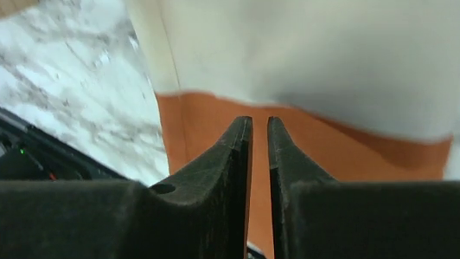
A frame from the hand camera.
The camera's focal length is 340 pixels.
[request] Distance of the brown cloth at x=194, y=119 from the gripper fingertips? Measure in m.
[reply] About 0.071 m.
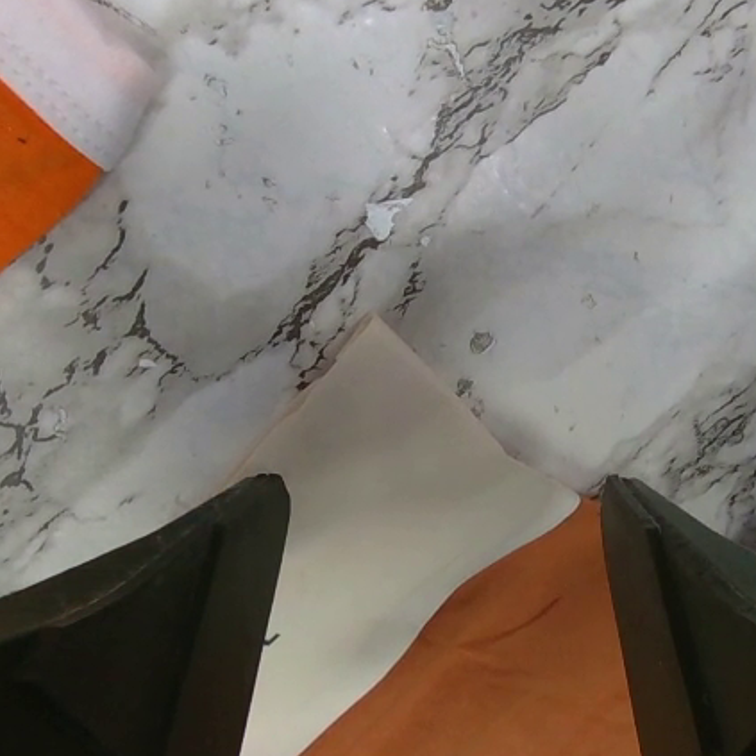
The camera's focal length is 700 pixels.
[request] Distance of the brown cloth at x=497, y=724 from the gripper fingertips? Measure in m.
[reply] About 0.114 m.
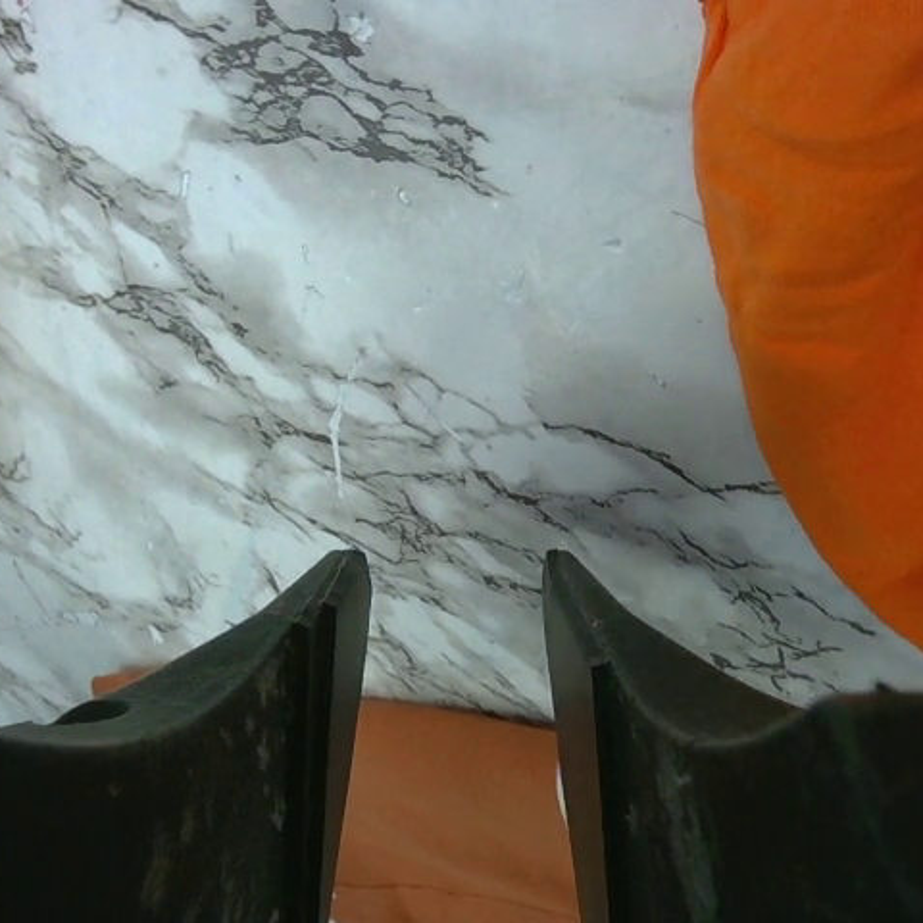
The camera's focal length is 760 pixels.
[request] Distance of the orange cloth at x=895, y=149 from the gripper fingertips? Measure in m.
[reply] About 0.100 m.
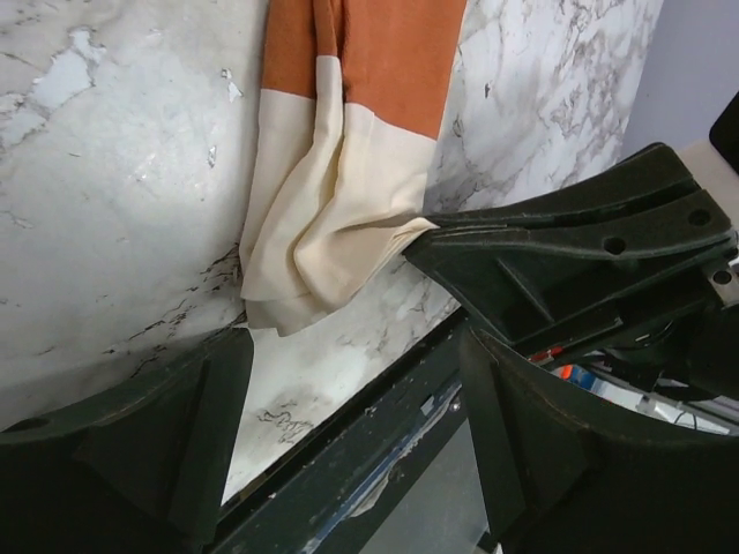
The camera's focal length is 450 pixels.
[request] Distance of the fabric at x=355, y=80 from the gripper fingertips? Measure in m.
[reply] About 0.080 m.
